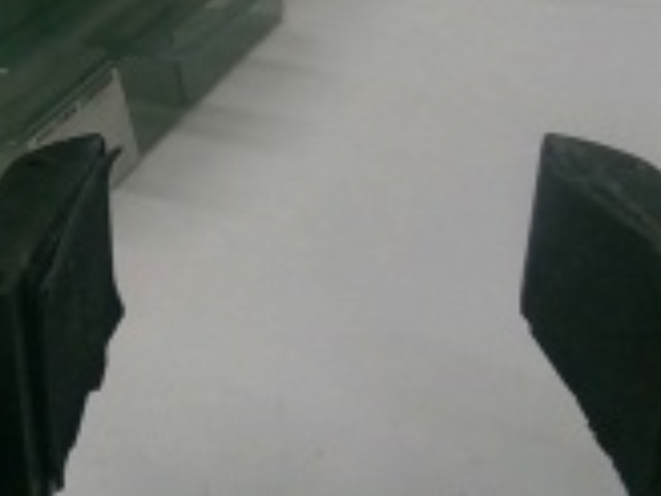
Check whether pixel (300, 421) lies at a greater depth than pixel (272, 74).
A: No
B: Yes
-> A: No
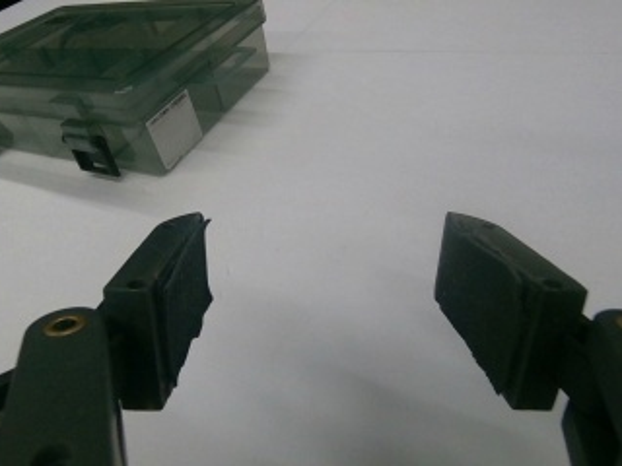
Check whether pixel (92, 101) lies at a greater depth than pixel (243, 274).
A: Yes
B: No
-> A: Yes
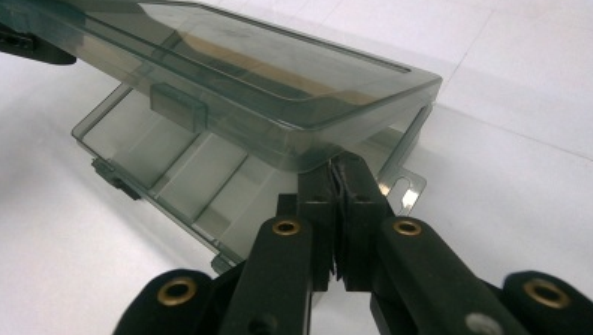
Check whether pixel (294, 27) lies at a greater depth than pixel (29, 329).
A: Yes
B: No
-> A: Yes
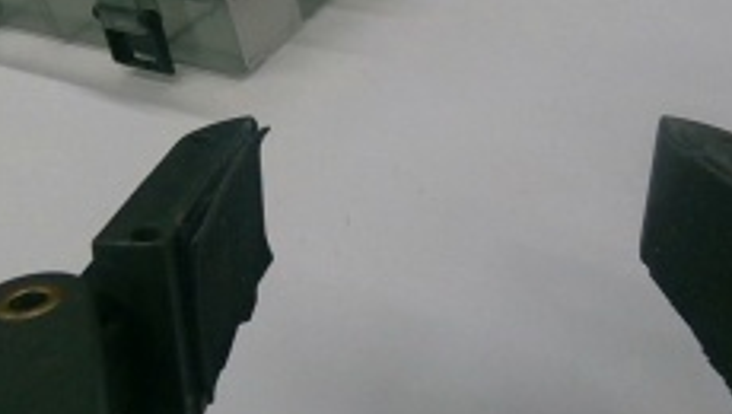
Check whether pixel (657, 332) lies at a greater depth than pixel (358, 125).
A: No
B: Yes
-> A: No
